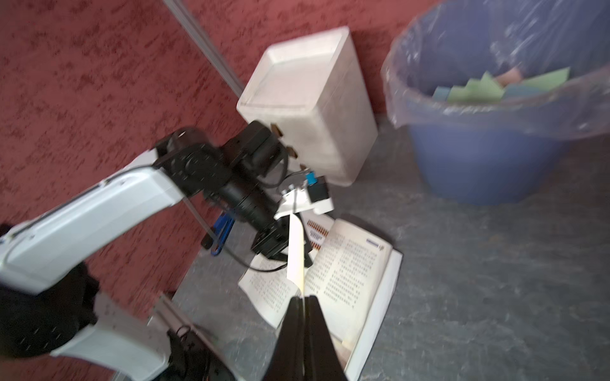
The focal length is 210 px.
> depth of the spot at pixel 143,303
68.7 centimetres
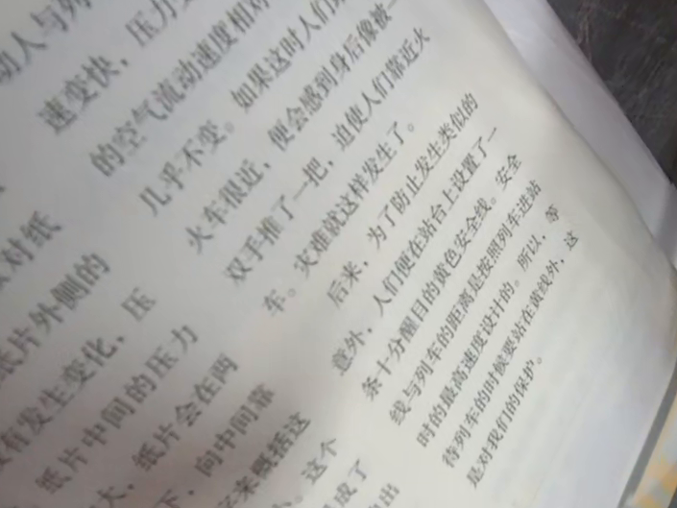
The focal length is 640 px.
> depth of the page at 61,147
10.8 centimetres
